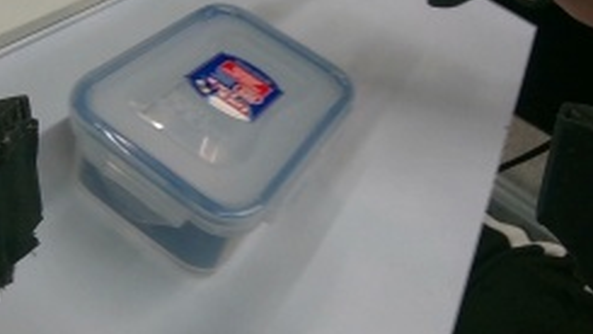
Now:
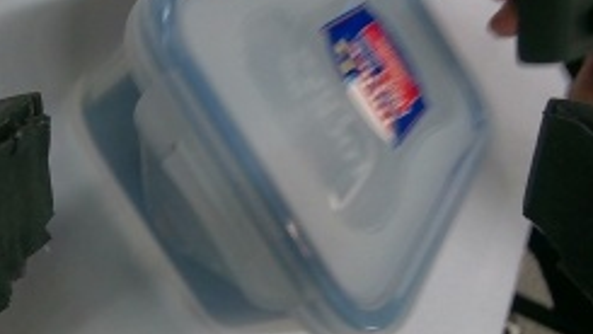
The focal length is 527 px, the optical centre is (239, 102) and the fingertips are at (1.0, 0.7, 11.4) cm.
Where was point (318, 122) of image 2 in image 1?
[188, 123]
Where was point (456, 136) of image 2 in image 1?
[316, 102]
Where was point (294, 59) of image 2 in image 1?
[167, 98]
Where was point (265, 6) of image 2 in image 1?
[145, 78]
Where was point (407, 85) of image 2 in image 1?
[261, 86]
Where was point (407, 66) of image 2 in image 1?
[262, 75]
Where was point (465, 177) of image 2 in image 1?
[341, 117]
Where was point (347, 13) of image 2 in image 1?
[206, 62]
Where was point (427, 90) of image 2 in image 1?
[279, 85]
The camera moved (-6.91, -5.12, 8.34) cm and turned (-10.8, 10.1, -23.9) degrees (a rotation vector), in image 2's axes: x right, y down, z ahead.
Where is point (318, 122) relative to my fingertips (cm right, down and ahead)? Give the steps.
Same point in image 1: (188, 123)
Lens distortion: small
Corrected for the turn = (188, 123) rotated by (10.8, -10.1, 23.9) degrees = (109, -19)
Disparity in x = 109 − 318 = -209 px
Pixels from centre = 109 − 239 = -130 px
Depth = (focal length × move right − pixels from centre × move ahead) ÷ disparity = (527 × (-6.91) − (-130) × 8.34) ÷ (-209) = (-3641.57 − (-1084.2)) ÷ (-209) = -2557.37 ÷ (-209) = 12.2 cm
Right of the camera = (x − centre x) × depth ÷ focal length = (318 − 239) × 12.2 ÷ 527 = 1.8 cm
Down from the camera = (y − centre y) × depth ÷ focal length = (122 − 102) × 12.2 ÷ 527 = 0.5 cm
Offset = (right, down, depth) − fingertips = (1.8, 0.5, 12.2) − (1.0, 0.7, 11.4) = (0.8, -0.2, 0.8) cm
Between the fingers? maybe
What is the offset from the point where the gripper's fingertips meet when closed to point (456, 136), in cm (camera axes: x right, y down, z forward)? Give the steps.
Same point in image 1: (316, 102)
Lens distortion: small
Corrected for the turn = (316, 102) rotated by (10.8, -10.1, 23.9) degrees = (239, 17)
Disparity in x = 239 − 456 = -217 px
Pixels from centre = 239 − 239 = 0 px
Depth = (focal length × move right − pixels from centre × move ahead) ÷ disparity = (527 × (-6.91) − 0 × 8.34) ÷ (-217) = (-3641.57 − 0) ÷ (-217) = -3641.57 ÷ (-217) = 16.8 cm
Right of the camera = (x − centre x) × depth ÷ focal length = (456 − 239) × 16.8 ÷ 527 = 6.9 cm
Down from the camera = (y − centre y) × depth ÷ focal length = (136 − 102) × 16.8 ÷ 527 = 1.1 cm
Offset = (right, down, depth) − fingertips = (6.9, 1.1, 16.8) − (1.0, 0.7, 11.4) = (5.9, 0.4, 5.4) cm
Between the fingers? no
